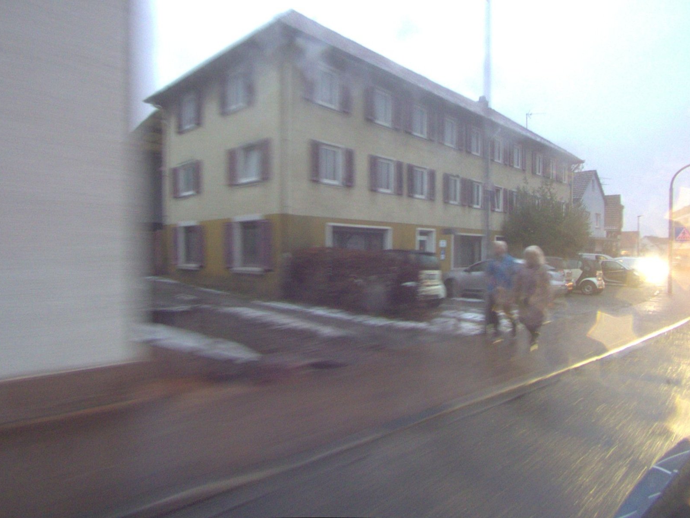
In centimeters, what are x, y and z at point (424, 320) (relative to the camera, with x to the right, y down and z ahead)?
(166, 125, 916)

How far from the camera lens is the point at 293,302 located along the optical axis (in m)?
11.5

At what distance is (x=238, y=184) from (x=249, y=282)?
307 cm

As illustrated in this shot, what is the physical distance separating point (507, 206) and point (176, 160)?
53.4ft

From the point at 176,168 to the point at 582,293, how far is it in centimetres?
1737

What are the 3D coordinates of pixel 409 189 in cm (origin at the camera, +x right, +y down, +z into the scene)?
(246, -259, 1662)

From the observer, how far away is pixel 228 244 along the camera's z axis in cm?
1412

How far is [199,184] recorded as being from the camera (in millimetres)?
15339

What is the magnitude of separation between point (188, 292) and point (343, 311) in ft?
18.7

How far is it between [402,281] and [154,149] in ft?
21.0

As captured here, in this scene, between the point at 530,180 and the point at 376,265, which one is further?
the point at 530,180

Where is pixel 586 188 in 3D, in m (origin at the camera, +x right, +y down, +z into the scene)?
(20.14, -5.67, 36.91)

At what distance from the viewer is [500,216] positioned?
2249 cm

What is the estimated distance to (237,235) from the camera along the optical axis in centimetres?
1383

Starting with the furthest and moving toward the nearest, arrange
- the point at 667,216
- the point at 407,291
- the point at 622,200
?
1. the point at 622,200
2. the point at 667,216
3. the point at 407,291

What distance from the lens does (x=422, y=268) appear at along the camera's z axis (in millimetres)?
9634

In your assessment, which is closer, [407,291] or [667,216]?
[407,291]

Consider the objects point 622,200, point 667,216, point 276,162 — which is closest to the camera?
point 276,162

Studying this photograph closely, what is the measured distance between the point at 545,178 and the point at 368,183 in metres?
16.1

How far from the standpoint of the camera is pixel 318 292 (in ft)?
37.0

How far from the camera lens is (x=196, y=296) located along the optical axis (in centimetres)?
1214

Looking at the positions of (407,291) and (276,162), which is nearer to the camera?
(407,291)

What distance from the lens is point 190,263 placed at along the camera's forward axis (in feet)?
53.6
